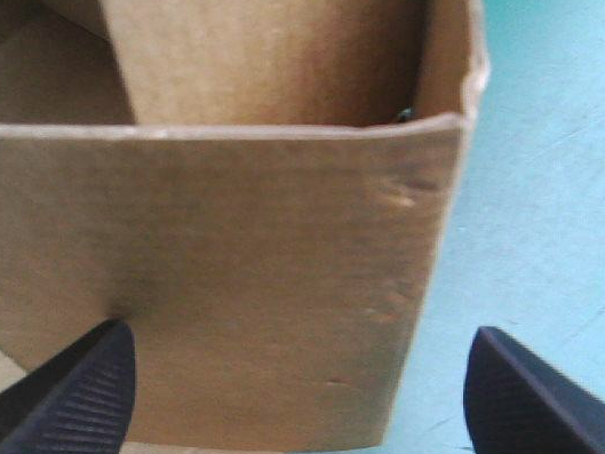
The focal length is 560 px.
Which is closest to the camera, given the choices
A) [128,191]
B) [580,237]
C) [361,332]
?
[128,191]

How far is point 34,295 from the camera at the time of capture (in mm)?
124

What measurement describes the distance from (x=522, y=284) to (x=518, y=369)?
0.164m

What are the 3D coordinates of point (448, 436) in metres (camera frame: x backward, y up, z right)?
(-0.226, -0.082, 0.057)

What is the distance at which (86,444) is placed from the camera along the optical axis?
9.8 centimetres

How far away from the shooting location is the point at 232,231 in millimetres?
98

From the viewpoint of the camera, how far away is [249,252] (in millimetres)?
103

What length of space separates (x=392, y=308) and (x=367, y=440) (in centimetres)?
11.1

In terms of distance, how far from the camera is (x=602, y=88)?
29.7 cm

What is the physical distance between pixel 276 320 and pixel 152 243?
36 mm

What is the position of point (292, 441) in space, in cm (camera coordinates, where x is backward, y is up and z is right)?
(-21.3, -8.0, -0.4)

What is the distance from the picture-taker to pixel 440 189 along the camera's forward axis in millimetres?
84

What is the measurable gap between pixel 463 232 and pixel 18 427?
222 millimetres

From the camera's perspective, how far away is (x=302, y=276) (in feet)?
0.355

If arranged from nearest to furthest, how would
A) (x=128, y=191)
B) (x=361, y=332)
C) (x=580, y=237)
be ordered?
(x=128, y=191), (x=361, y=332), (x=580, y=237)

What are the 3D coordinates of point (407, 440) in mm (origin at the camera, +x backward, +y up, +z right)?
(-226, -84, 41)

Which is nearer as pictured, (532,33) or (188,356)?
(188,356)

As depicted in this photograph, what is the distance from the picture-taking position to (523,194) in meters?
0.273

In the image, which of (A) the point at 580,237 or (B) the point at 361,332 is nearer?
(B) the point at 361,332

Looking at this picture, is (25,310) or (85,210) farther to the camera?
(25,310)

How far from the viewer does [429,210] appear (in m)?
0.089
